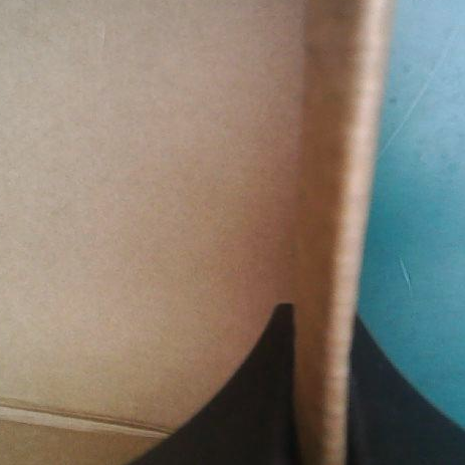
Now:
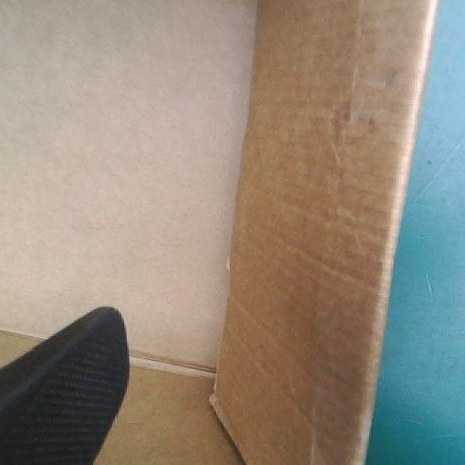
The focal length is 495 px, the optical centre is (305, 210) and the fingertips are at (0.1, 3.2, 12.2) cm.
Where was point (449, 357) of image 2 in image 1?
[438, 363]
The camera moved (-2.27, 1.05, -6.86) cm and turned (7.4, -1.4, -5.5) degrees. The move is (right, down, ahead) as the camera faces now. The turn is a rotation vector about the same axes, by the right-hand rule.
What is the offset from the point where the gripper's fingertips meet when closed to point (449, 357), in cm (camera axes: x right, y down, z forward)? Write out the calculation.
In image 1: (438, 363)
Lens distortion: small
With the camera's turn undone = (438, 363) rotated by (-7.4, 1.4, 5.5) degrees = (439, 451)
Shift in y = 451 - 357 = 94 px
Pixels from centre = 451 - 210 = 241 px
Depth = (focal length · move down - pixels from centre · move ahead) / shift = (495 · 1.05 - 241 · (-6.86)) / 94 = (519.75 - (-1653.26)) / 94 = 2173.01 / 94 = 23.1 cm
Right of the camera = (x - centre x) · depth / focal length = (449 - 305) · 23.1 / 495 = 6.7 cm
Down from the camera = (y - centre y) · depth / focal length = (357 - 210) · 23.1 / 495 = 6.9 cm
From the fingertips = (right, down, depth) - fingertips = (6.7, 6.9, 23.1) - (0.1, 3.2, 12.2) = (6.6, 3.7, 10.9) cm
Between the fingers? no
